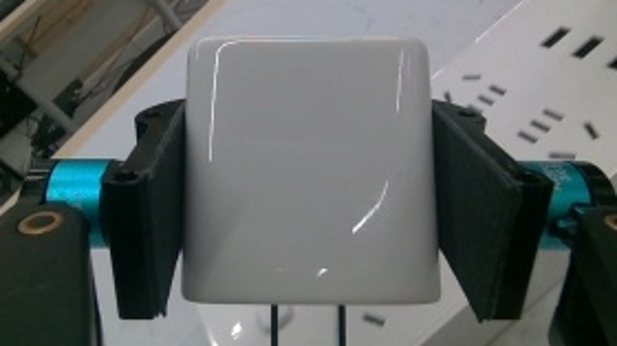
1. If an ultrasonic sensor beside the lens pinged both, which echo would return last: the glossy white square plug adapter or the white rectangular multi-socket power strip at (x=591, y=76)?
the white rectangular multi-socket power strip
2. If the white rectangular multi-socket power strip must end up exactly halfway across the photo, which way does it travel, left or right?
left
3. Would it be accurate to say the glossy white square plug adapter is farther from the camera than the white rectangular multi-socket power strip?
no
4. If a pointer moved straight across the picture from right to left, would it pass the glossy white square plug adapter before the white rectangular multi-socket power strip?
no
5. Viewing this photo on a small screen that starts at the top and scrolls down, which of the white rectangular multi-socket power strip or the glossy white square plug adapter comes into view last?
the glossy white square plug adapter
